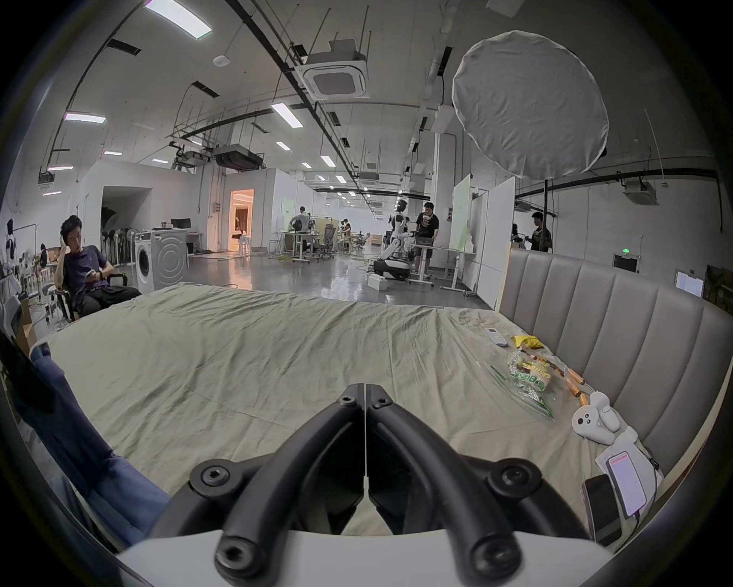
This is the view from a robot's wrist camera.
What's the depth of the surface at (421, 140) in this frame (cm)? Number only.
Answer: 582
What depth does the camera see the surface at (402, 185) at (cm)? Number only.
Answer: 713
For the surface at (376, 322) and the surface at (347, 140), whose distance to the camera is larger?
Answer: surface at (347, 140)
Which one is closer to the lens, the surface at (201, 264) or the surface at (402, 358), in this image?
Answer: surface at (402, 358)
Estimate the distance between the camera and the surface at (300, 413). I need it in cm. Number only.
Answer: 35
